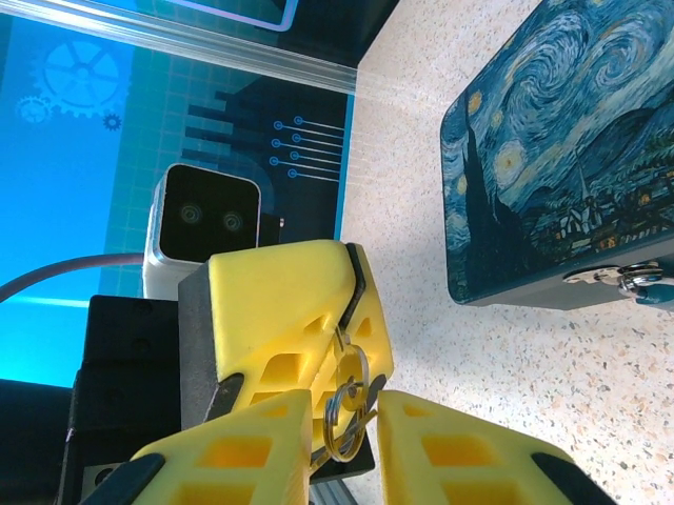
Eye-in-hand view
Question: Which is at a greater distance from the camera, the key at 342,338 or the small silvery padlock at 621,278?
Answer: The small silvery padlock, I'd say.

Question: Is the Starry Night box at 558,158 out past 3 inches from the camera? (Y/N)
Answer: Y

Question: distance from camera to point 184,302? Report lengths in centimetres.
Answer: That's 12.5 centimetres.

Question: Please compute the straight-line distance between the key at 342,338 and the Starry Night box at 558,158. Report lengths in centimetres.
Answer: Roughly 12.9 centimetres.

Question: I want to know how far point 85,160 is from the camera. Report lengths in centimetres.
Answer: 71.6 centimetres or so.

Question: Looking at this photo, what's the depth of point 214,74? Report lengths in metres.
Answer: Around 0.782 metres.

